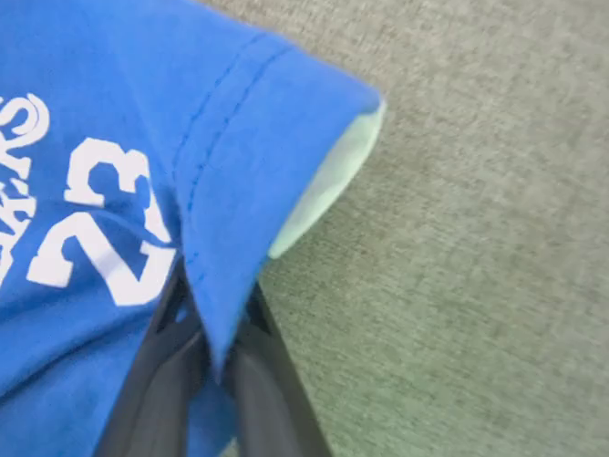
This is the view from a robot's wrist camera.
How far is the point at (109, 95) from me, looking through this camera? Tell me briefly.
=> Roughly 97mm from the viewpoint.
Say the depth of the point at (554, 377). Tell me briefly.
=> Approximately 120mm.
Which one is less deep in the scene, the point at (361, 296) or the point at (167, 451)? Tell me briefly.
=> The point at (167, 451), I think.
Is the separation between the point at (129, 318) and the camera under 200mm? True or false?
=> True.
